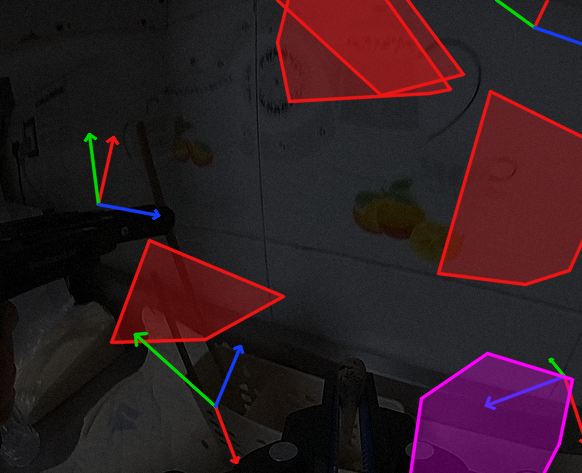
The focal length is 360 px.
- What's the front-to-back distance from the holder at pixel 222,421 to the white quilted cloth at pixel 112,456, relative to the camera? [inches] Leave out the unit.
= 2.4
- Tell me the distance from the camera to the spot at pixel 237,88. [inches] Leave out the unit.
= 13.0
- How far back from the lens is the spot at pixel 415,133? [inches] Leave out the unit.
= 10.3
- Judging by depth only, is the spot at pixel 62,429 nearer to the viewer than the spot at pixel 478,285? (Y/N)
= N
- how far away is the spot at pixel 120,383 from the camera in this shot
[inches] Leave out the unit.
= 18.0
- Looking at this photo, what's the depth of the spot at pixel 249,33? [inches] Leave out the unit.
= 11.9
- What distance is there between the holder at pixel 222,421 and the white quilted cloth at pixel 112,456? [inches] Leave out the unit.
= 8.3
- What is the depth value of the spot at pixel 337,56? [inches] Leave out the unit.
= 10.7
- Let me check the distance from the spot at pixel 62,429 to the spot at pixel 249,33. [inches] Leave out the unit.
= 22.5
